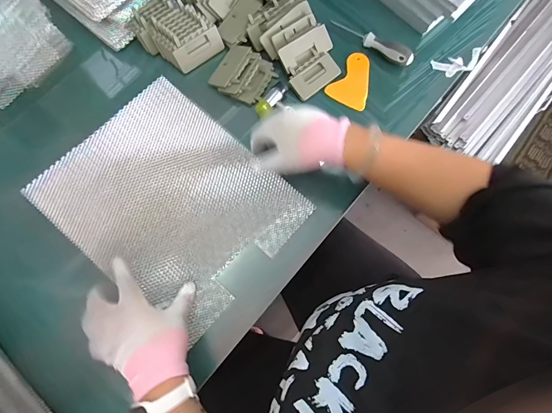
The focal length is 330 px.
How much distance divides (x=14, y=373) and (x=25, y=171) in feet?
1.27

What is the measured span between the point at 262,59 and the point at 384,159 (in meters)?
0.29

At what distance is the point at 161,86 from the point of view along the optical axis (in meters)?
0.54

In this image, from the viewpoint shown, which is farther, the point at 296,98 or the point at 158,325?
the point at 296,98

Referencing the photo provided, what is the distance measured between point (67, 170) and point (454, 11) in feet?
2.11

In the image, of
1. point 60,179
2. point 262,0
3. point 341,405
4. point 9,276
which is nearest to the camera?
point 341,405

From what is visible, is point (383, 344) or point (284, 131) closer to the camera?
point (383, 344)

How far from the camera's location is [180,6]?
538mm

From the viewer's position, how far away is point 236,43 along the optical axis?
561 mm

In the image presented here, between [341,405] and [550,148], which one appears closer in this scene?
[341,405]

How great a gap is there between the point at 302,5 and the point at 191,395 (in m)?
0.60

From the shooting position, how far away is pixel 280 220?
498mm

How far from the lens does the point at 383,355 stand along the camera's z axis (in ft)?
0.91

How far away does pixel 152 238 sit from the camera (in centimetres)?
48.8

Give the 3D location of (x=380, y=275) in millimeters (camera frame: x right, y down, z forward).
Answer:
(200, 132, 638)

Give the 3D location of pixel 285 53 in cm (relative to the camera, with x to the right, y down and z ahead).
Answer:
(1.6, -24.9, 53.8)

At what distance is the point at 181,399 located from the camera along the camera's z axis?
362 mm

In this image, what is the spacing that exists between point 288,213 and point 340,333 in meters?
0.22

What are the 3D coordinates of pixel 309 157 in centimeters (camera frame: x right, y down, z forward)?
(4.3, -6.3, 42.9)

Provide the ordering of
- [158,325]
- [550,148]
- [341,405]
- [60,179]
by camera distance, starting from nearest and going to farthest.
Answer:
1. [341,405]
2. [158,325]
3. [60,179]
4. [550,148]

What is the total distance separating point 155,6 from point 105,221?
354 mm

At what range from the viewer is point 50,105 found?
0.64 metres

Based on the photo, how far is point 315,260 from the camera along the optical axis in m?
0.70
